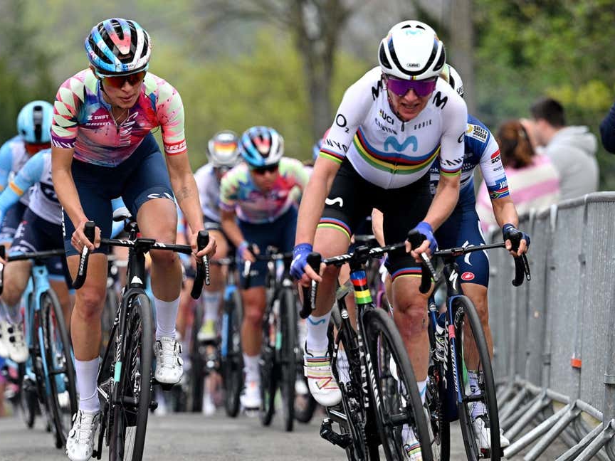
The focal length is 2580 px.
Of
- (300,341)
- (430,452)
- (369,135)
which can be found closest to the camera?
(430,452)

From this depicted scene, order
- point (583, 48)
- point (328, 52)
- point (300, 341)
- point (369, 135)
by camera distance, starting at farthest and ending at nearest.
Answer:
point (328, 52)
point (583, 48)
point (300, 341)
point (369, 135)

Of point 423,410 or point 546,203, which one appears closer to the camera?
point 423,410

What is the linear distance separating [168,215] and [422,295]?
151 centimetres

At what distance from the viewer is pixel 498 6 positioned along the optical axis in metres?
45.6

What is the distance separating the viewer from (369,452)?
1302 cm

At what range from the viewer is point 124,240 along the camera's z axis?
13.2 m

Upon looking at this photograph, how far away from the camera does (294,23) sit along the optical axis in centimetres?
7212

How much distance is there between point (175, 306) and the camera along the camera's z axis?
14381 millimetres

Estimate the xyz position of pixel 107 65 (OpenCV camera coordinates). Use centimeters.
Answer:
(-103, -85, 1322)

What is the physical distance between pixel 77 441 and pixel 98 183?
5.22 feet

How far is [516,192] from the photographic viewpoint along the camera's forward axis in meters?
23.1

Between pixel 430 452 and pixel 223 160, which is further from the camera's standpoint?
pixel 223 160

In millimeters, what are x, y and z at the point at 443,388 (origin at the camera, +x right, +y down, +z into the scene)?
(717, 838, 13665)

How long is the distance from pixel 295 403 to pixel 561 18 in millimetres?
18210

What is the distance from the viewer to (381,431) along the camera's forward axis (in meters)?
12.3

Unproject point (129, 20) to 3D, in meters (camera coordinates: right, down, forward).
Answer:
(-0.96, -1.13, 13.93)

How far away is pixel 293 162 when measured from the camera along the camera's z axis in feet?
74.8

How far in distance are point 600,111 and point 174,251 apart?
34644 mm

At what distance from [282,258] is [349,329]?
8304mm

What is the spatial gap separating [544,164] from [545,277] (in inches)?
182

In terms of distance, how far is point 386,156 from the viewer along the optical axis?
1363 cm

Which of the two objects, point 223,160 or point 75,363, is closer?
point 75,363
